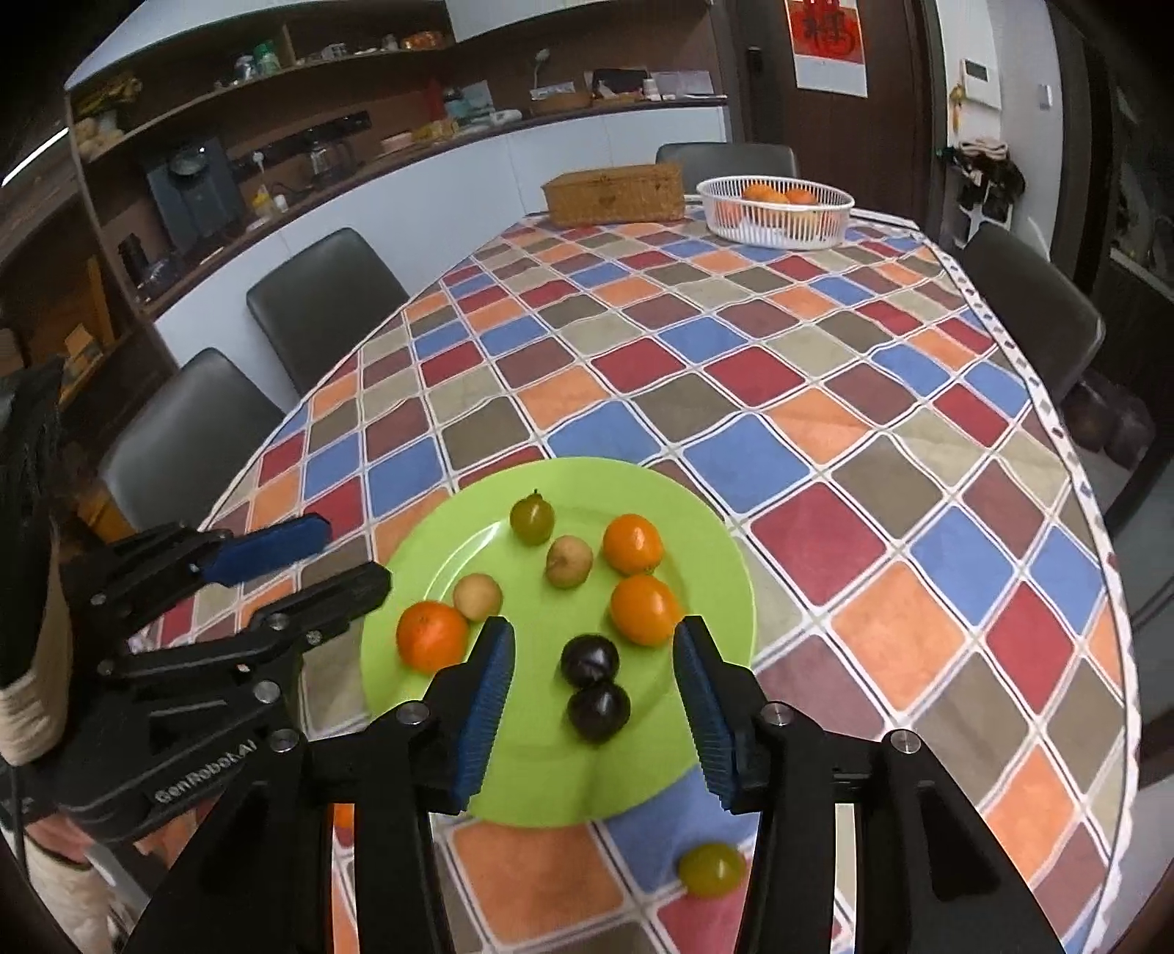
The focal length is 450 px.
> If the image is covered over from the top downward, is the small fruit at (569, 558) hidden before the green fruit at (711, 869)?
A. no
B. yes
B.
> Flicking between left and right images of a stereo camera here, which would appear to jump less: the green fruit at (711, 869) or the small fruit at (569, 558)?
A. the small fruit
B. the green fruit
A.
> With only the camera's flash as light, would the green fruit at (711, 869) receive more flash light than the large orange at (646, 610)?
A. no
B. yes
B.
